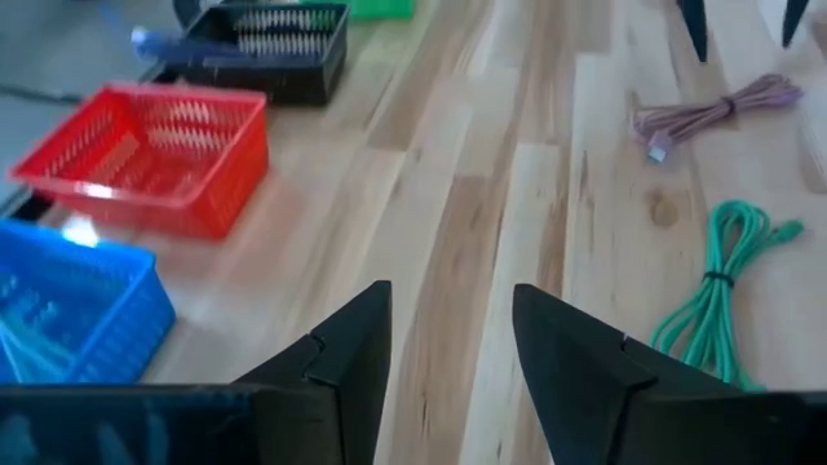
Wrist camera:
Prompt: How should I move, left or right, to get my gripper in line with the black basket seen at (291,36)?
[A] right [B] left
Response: B

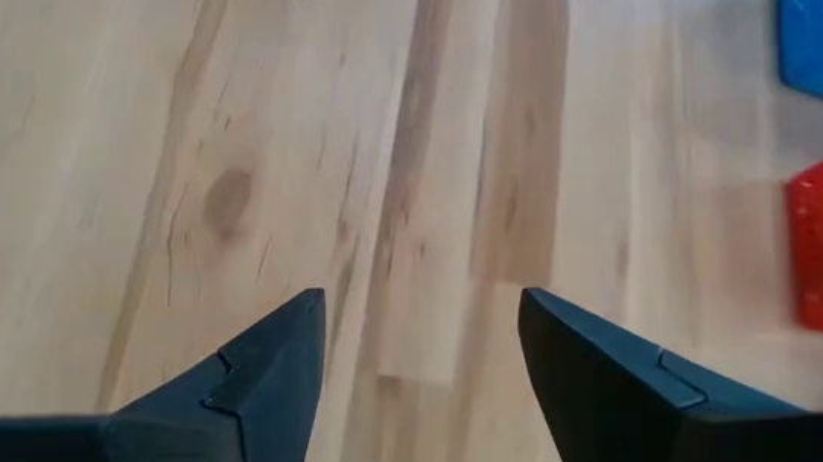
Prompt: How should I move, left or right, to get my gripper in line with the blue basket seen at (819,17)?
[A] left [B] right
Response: B

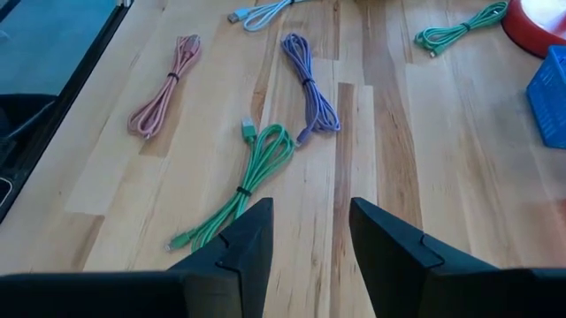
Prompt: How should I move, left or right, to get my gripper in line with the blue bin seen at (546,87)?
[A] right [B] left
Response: A

